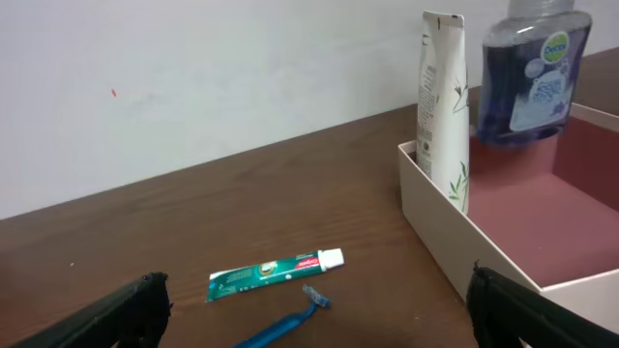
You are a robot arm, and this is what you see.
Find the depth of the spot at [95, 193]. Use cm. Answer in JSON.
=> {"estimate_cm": 59.2}
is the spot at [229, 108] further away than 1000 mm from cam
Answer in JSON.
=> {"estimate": false}
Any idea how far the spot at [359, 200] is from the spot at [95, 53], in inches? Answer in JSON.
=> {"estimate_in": 18.3}
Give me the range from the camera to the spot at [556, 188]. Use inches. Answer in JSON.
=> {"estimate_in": 13.7}
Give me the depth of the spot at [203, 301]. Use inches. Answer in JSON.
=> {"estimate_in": 12.6}
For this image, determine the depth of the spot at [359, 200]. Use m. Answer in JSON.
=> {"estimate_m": 0.409}
